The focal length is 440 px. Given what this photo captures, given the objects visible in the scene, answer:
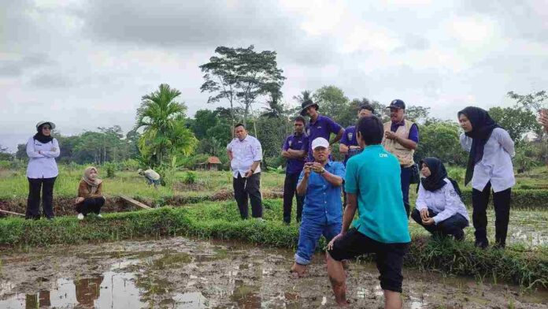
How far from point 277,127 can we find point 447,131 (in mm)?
14279

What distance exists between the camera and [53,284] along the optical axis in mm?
4664

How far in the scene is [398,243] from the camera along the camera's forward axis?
10.5 feet

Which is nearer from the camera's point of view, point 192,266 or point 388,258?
point 388,258

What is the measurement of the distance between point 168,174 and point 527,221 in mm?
10646

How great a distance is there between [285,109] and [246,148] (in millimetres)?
34300

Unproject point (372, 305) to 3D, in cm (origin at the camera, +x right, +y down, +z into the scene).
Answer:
(90, 138, 399)

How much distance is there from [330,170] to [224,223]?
3269 millimetres

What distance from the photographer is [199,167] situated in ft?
110

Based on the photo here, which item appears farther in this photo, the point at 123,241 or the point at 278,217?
the point at 278,217

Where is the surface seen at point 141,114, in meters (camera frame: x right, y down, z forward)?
(-4.77, -1.43, 15.69)

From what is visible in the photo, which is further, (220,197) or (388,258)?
(220,197)

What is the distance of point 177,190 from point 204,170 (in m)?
15.6

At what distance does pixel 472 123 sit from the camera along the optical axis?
5.12 meters

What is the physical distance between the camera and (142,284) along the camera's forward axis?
4641mm

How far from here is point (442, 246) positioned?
5133 mm

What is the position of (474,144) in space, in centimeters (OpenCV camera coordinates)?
(242, -12, 527)

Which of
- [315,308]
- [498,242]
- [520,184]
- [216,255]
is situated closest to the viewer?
[315,308]

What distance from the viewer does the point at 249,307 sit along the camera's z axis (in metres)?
4.00

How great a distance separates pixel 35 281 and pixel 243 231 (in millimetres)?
3052

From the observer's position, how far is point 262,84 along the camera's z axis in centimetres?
3919

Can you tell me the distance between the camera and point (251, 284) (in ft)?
15.3

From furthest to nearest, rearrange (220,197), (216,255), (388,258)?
(220,197) → (216,255) → (388,258)
